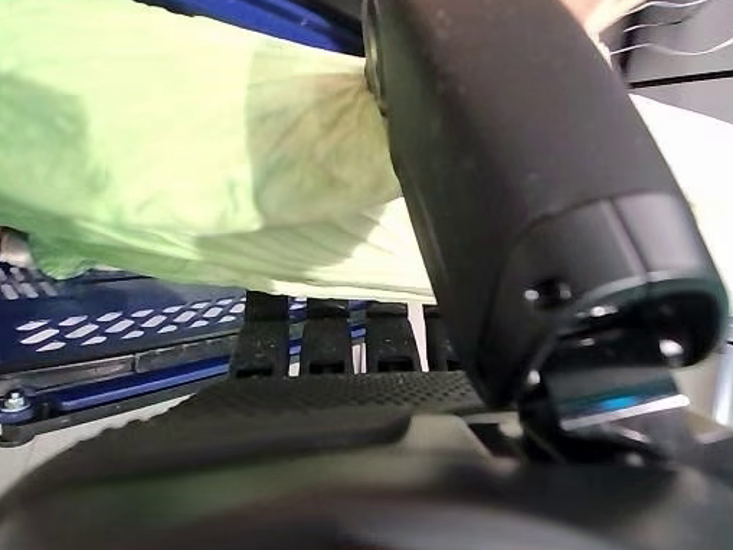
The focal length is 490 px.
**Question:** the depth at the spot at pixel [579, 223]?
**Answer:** 5.1 cm

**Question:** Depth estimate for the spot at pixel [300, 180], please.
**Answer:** 9.3 cm

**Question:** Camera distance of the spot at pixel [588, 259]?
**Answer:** 5.0 cm

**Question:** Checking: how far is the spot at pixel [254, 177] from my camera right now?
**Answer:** 9.3 cm

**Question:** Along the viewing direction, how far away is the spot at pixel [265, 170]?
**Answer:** 9.3 cm

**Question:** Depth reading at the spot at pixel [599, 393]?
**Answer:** 5.8 cm

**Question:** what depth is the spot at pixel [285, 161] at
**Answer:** 9.3 cm

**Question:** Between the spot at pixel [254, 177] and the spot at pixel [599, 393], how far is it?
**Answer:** 6.7 cm

